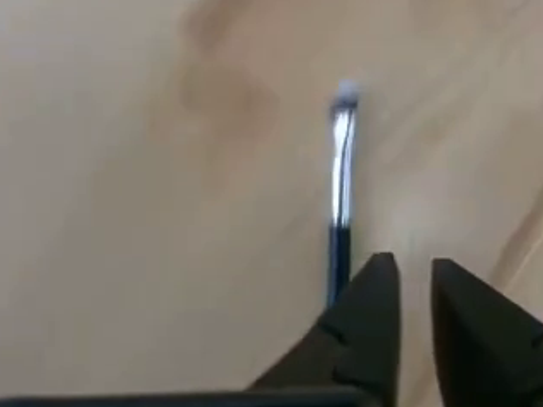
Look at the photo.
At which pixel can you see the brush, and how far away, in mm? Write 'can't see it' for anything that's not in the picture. <341, 196>, 161 millimeters
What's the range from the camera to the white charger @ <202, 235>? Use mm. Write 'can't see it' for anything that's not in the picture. can't see it
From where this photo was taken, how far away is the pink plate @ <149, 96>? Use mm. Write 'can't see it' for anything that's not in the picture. can't see it
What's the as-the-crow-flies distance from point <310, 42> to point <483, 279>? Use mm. 88 millimeters
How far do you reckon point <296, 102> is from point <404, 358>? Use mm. 81 millimeters
